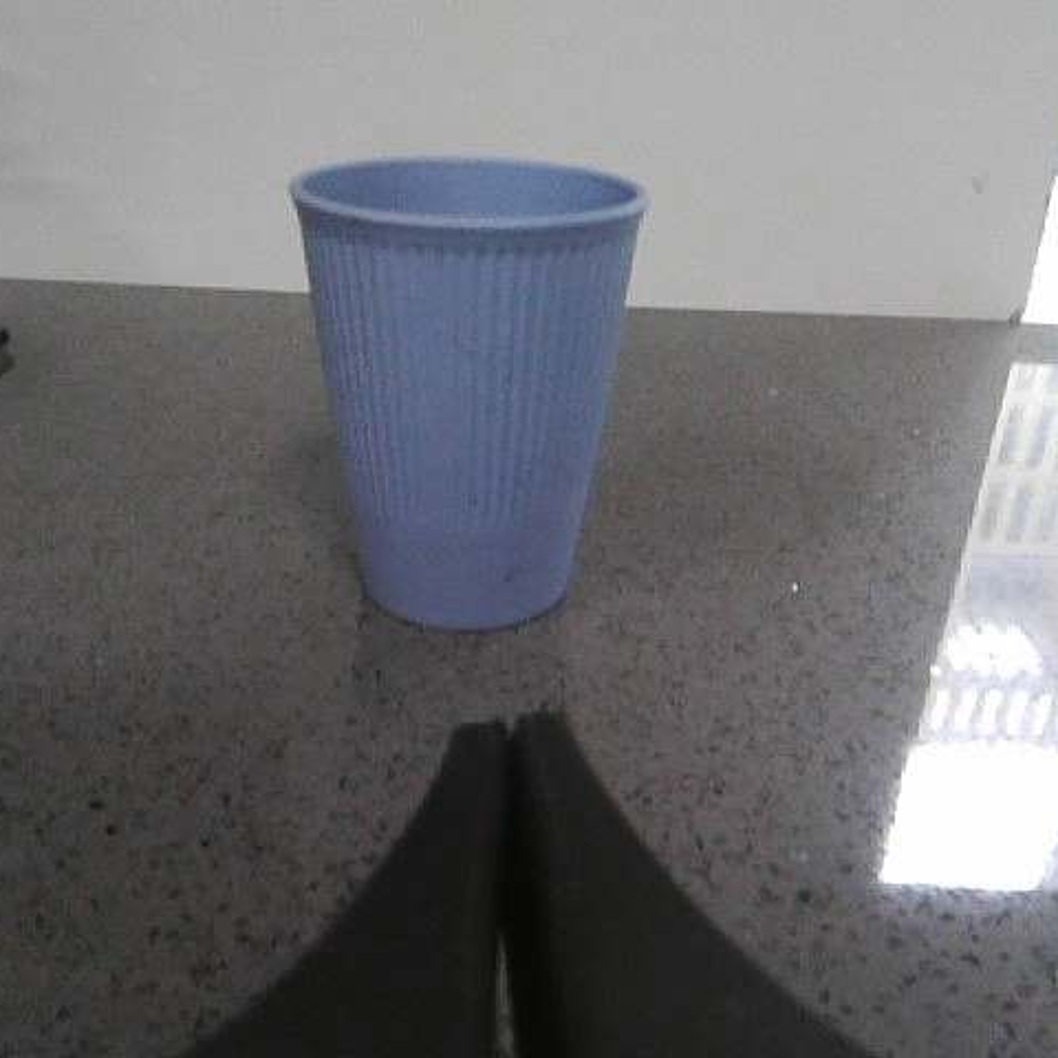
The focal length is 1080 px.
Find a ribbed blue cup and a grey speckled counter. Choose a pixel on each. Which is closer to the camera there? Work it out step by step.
Ribbed blue cup: at (468, 389), depth ≈ 23.6 cm
Grey speckled counter: at (71, 616), depth ≈ 27.7 cm
Comparison: 23.6 < 27.7
Answer: ribbed blue cup
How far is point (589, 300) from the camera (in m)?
0.23
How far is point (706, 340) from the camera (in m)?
0.50
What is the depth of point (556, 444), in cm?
25.1
